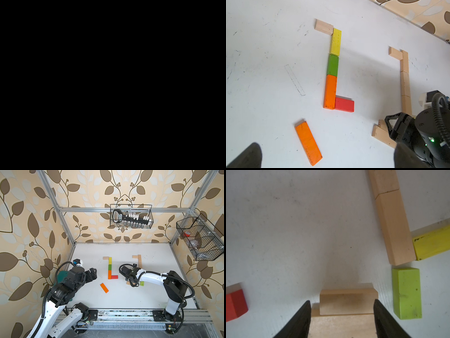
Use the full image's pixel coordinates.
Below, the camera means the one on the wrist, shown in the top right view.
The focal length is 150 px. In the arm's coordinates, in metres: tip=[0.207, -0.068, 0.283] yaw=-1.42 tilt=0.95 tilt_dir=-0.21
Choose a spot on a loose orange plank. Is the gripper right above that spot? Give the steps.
Loose orange plank: at (308, 142)
Where the gripper would land: (274, 139)
Error right in the picture ≈ 0.076 m
Error up in the picture ≈ -0.007 m
Picture right, in the arm's axes = (cos(yaw), sin(yaw)) = (cos(-1.42), sin(-1.42)) = (0.150, -0.989)
Picture up, in the arm's axes = (-sin(yaw), cos(yaw)) = (0.989, 0.150)
Move = error right * picture right + error up * picture up = 0.076 * (0.150, -0.989) + (-0.007) * (0.989, 0.150) = (0.004, -0.076) m
Goal = tip + move = (0.207, -0.068) + (0.004, -0.076) = (0.211, -0.144) m
Distance to move = sqrt(0.004^2 + (-0.076)^2) = 0.076 m
Lined up (within 0.02 m)? 0.076 >= 0.02, so no
